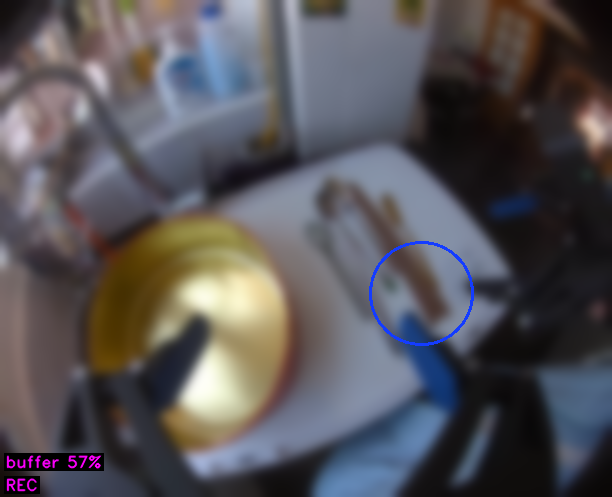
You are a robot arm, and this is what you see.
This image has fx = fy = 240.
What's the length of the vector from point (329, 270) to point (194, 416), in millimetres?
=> 265
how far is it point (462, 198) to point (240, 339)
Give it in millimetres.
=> 509
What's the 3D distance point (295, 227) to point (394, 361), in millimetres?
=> 228
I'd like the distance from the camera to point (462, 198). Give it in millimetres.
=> 423
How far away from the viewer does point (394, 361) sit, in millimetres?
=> 242
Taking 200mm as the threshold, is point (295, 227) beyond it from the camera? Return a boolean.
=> true
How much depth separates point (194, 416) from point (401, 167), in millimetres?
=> 178
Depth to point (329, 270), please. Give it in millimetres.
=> 306
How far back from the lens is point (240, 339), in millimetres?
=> 267
